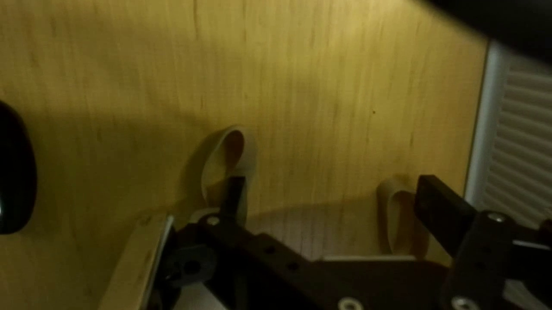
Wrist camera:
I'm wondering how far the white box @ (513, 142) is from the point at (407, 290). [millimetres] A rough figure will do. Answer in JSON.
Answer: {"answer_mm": 108}
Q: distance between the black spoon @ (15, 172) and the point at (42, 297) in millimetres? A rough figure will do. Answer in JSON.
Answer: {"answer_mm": 80}
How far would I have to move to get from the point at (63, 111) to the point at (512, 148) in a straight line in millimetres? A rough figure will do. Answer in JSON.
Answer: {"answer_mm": 203}
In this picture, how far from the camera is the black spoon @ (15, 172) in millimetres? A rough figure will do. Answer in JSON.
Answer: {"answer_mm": 129}
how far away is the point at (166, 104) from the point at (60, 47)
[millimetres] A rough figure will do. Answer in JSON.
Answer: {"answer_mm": 45}
